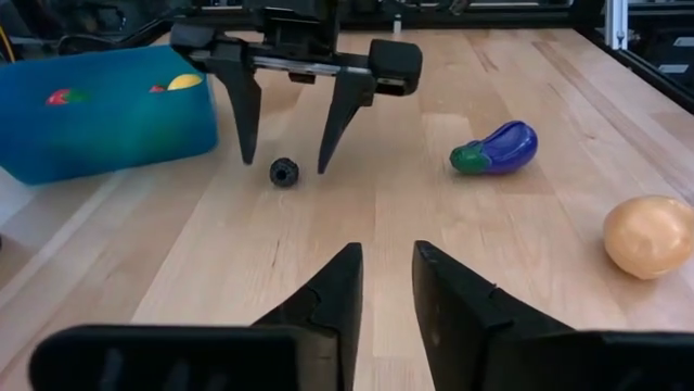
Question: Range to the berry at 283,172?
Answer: approx. 27.8 cm

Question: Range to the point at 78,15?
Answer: approx. 300.9 cm

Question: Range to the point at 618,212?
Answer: approx. 21.2 cm

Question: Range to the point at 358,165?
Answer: approx. 30.6 cm

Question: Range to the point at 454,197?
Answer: approx. 27.1 cm

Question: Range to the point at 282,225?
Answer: approx. 25.4 cm

